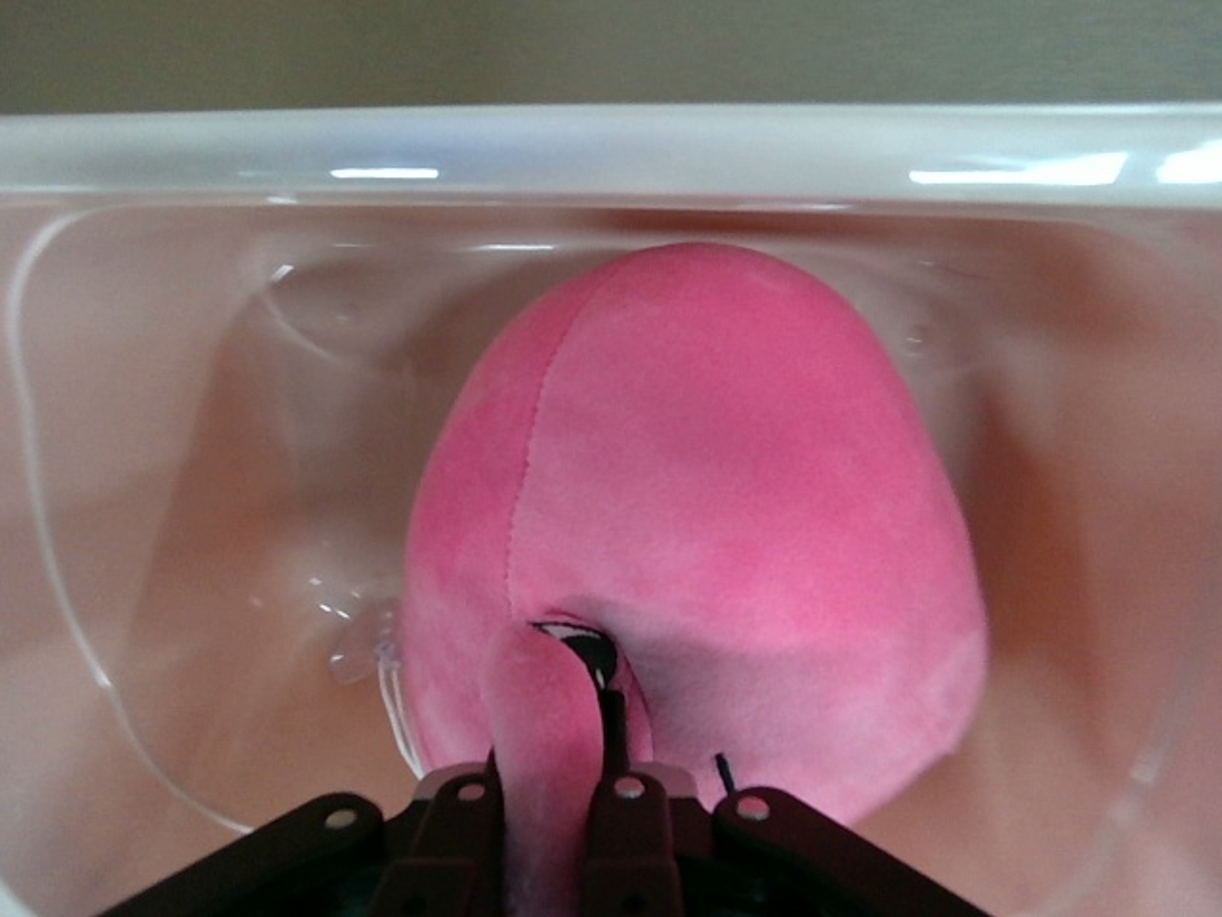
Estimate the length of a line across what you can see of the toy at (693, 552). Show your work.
Physical span ≈ 13.7 cm
Endpoints: (402, 645), (942, 473)
Apparent span = √((942 - 402)² + (645 - 473)²) = 567 px
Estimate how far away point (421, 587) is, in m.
0.165
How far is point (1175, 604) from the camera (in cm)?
26.1
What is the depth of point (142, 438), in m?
0.247
